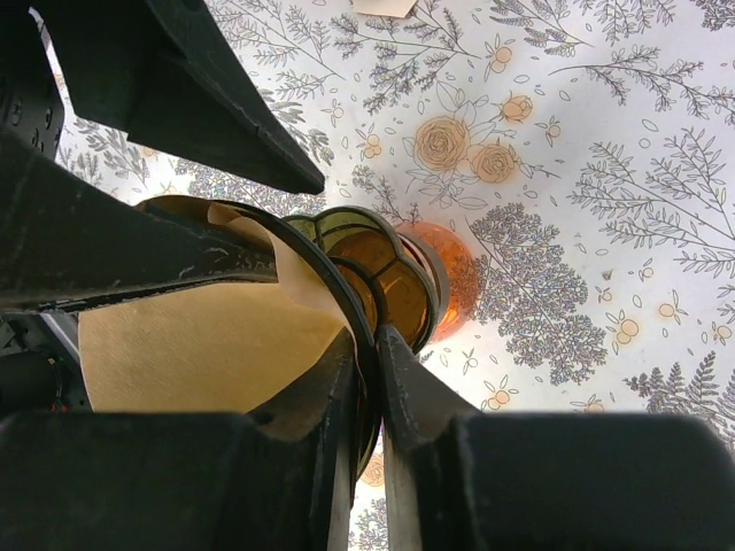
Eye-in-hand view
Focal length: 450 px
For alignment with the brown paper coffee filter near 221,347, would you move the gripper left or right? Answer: Left.
